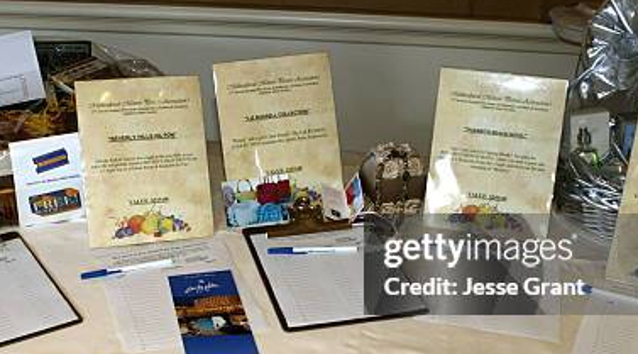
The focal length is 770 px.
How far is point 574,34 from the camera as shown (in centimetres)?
185

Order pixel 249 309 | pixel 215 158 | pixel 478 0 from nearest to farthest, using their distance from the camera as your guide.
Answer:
pixel 249 309 → pixel 215 158 → pixel 478 0

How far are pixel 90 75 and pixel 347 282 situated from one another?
52 centimetres

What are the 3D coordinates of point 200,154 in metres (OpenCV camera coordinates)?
(-0.17, -0.03, 1.09)

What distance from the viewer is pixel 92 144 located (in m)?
1.04

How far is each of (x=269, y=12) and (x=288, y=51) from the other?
5.6 inches

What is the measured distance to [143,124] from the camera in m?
1.06

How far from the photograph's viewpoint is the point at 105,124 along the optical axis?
1.04 m

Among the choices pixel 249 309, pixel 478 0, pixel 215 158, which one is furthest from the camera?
pixel 478 0

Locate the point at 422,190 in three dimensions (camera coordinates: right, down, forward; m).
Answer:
(0.15, 0.02, 1.16)

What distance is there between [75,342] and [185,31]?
47.3 inches

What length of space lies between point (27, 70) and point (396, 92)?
110 centimetres

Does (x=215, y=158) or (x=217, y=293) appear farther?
(x=215, y=158)

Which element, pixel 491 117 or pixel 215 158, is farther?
pixel 215 158

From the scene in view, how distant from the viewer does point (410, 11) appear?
194 cm

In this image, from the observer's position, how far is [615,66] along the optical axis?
1.10m

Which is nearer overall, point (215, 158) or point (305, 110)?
point (305, 110)

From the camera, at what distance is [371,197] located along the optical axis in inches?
45.9

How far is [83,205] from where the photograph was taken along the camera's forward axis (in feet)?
3.60

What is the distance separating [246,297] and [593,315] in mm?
440

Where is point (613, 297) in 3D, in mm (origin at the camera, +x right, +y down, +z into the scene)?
(382, 156, 1029)

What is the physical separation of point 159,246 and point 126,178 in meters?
0.11

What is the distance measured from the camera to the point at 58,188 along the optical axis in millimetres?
1083
